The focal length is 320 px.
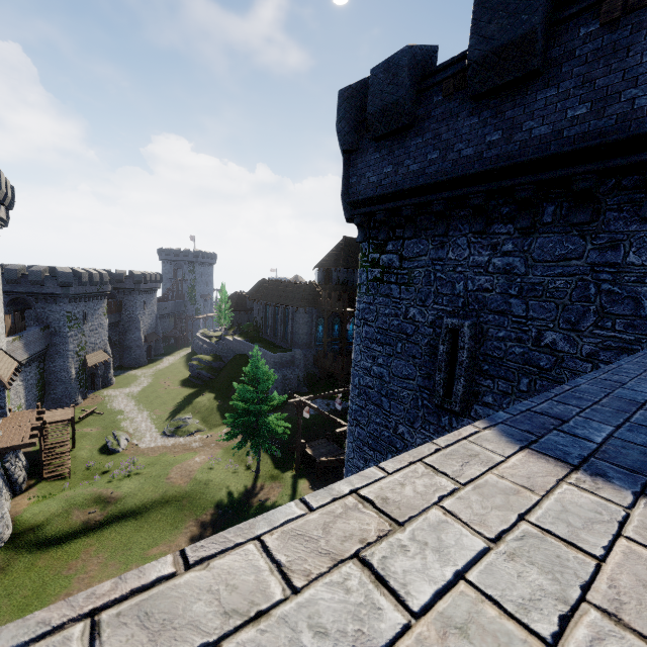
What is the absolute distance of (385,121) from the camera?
8883mm

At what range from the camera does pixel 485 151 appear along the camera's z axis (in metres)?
7.14

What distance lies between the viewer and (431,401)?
9.02m

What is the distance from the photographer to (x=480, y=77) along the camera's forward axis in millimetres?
6805

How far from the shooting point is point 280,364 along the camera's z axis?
1676 inches

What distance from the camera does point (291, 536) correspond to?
0.94m

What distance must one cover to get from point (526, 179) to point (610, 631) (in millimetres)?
7719

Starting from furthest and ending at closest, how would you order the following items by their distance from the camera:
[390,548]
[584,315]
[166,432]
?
[166,432]
[584,315]
[390,548]

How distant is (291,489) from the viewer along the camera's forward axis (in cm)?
2558

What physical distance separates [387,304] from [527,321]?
13.1 ft

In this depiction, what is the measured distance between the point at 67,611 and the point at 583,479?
1733 mm

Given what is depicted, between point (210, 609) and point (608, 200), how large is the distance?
26.4ft

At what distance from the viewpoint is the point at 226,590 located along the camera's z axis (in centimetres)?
77

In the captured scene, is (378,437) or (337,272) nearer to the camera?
(378,437)

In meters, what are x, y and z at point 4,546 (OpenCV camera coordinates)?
(-19.06, 13.32, 19.33)

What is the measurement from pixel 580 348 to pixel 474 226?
11.2 feet

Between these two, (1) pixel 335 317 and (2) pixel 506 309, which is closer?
(2) pixel 506 309

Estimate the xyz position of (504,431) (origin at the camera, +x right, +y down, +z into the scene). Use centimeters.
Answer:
(97, 58, 173)

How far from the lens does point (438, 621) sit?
0.73 metres

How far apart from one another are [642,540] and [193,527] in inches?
1060

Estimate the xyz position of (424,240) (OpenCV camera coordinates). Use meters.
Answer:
(2.81, -2.33, 9.03)

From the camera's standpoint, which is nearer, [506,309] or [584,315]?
[584,315]

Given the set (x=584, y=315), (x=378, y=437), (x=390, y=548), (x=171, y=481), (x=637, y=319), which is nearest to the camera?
(x=390, y=548)
